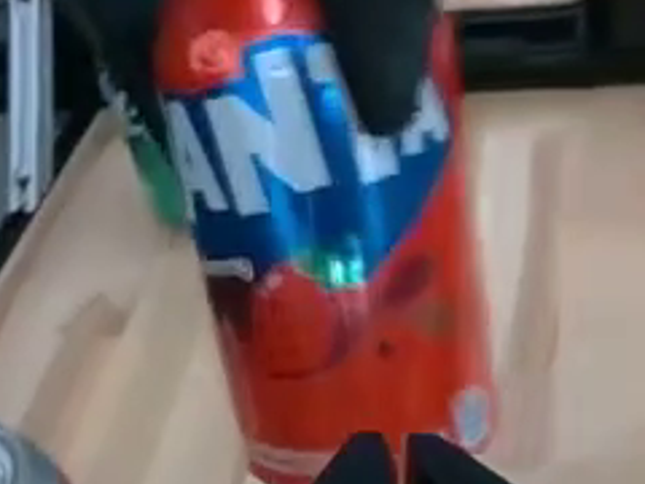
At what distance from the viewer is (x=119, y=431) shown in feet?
1.337

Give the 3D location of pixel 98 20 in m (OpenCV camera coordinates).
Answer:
(-0.052, -0.050, 0.207)

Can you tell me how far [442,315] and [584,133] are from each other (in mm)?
357

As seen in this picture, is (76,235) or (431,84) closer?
(431,84)

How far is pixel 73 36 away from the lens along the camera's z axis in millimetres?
610

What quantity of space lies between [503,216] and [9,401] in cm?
27.5

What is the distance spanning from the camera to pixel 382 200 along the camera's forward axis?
176 millimetres

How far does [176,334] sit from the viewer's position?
45.0 cm

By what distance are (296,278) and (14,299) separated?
36.1 cm

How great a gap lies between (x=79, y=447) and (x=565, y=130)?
12.81 inches

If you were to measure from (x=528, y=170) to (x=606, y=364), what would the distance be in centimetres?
14.7

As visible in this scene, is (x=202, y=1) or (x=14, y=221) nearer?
(x=202, y=1)

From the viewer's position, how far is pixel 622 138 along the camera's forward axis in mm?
506

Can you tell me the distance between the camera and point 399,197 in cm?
17.8

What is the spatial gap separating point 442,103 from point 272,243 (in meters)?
0.046

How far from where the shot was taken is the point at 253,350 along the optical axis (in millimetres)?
188

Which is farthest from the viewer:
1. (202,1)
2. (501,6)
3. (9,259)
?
(501,6)

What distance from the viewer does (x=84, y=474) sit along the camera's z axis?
0.392 meters

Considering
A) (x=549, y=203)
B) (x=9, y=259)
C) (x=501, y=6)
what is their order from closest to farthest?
(x=549, y=203)
(x=9, y=259)
(x=501, y=6)

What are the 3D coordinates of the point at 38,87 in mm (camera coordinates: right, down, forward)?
(-183, -99, 577)

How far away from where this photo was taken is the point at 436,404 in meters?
0.193

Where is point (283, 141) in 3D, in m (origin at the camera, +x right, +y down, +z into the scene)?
(-0.007, -0.019, 0.170)
